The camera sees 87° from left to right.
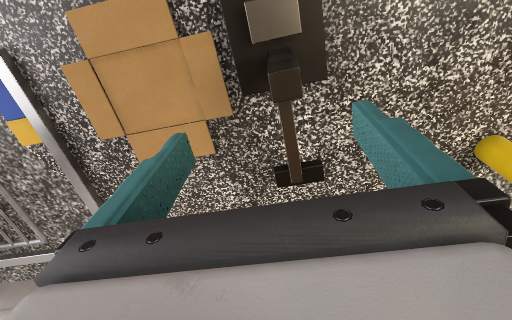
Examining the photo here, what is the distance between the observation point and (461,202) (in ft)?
0.206

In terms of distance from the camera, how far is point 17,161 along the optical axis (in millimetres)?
640

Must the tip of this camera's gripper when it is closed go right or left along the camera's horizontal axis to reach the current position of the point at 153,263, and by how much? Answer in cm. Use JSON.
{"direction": "left", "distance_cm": 3.3}

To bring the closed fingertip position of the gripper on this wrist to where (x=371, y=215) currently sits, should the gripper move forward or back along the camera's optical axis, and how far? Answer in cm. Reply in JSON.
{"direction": "back", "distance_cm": 12.0}

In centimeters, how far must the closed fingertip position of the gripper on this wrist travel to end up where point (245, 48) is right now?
33.6

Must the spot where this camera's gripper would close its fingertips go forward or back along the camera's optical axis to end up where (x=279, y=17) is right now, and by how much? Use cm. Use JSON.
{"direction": "forward", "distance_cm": 22.9}

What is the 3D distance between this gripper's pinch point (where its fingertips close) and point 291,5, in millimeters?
309

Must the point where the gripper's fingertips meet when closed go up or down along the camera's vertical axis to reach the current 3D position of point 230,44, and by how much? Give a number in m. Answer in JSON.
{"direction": "up", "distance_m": 0.181}

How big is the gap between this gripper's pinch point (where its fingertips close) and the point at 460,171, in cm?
11.4

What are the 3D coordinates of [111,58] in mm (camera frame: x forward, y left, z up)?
(508, 270, 190)

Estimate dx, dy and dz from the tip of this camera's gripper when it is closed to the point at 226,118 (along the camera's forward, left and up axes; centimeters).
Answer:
(38.5, 7.0, 6.9)

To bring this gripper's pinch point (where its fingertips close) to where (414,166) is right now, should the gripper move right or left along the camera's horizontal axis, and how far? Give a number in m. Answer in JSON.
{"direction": "right", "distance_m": 0.049}

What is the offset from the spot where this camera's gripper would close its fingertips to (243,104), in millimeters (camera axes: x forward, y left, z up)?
(368, 34, 95)

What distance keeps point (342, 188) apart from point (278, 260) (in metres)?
0.627

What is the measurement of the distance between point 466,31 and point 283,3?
1.093 feet

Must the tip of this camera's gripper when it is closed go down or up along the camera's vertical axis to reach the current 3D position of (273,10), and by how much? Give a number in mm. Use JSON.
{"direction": "up", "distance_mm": 207}

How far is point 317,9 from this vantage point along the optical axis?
0.437 metres

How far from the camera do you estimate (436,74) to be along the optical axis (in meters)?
0.511

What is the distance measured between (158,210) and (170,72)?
442 mm

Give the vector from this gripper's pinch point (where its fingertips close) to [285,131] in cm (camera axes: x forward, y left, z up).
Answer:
(21.6, -3.5, 2.4)
